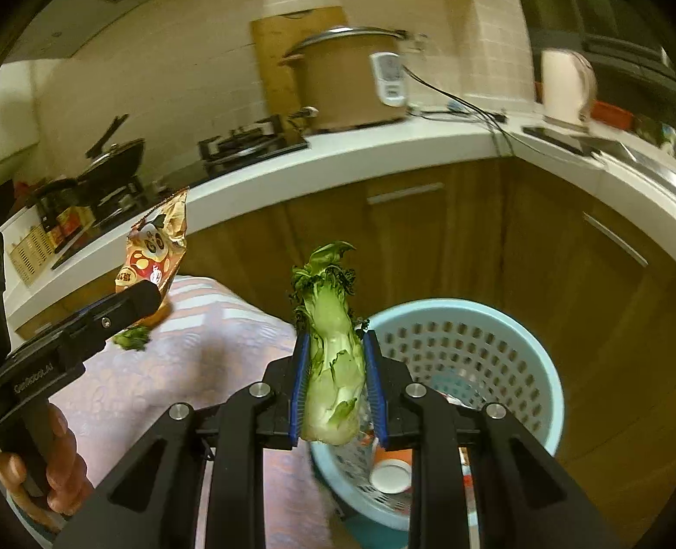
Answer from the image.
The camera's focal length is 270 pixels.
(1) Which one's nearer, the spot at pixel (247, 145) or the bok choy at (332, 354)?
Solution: The bok choy at (332, 354)
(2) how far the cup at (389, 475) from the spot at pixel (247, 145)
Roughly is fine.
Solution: Approx. 682 millimetres
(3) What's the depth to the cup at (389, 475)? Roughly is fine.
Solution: Approx. 256 millimetres
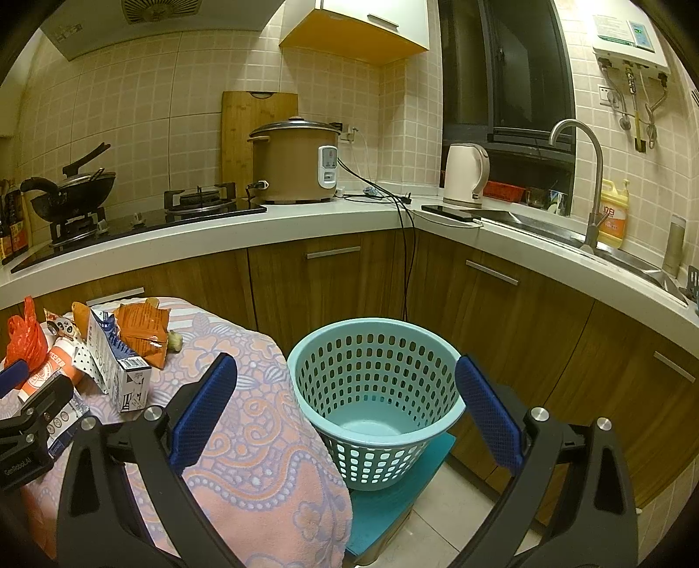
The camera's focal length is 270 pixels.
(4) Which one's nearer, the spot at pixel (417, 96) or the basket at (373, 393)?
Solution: The basket at (373, 393)
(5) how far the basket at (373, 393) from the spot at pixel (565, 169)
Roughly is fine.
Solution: Approx. 1086 millimetres
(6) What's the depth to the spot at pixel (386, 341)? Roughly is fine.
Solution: Approx. 495 millimetres
